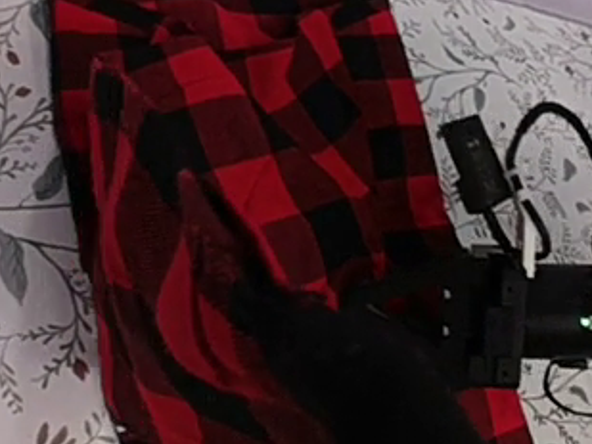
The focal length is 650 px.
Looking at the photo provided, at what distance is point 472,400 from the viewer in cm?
41.3

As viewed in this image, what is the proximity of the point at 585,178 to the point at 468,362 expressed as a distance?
336 mm

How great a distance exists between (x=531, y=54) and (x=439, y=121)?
0.19m

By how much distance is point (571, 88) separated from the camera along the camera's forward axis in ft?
2.10

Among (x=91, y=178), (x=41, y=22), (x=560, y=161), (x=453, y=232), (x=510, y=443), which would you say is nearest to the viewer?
(x=91, y=178)

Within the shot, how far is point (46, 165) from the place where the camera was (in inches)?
13.41

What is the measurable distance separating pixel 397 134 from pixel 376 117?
19 millimetres

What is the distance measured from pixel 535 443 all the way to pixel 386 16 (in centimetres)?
33.7

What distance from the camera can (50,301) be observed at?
1.038 ft

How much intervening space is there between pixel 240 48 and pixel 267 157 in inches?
3.15

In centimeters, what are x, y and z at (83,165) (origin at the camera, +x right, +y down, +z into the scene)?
(-11.5, -2.9, 34.1)

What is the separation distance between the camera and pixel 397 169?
0.44m

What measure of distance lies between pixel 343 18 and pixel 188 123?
0.17m

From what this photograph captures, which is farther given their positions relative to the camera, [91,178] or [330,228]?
[330,228]

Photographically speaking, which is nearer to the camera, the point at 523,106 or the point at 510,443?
the point at 510,443

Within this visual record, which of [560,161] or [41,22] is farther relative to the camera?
[560,161]

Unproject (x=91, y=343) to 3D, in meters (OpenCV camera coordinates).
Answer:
(-0.105, 0.061, 0.319)

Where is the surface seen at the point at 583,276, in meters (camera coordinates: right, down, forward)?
(0.157, 0.032, 0.333)

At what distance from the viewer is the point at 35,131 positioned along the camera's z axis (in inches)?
13.54

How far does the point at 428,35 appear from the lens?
0.55 meters

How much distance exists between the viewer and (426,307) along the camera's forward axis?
0.37m

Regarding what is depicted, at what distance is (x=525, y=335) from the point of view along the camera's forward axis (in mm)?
332

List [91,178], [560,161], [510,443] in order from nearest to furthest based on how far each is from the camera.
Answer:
[91,178], [510,443], [560,161]
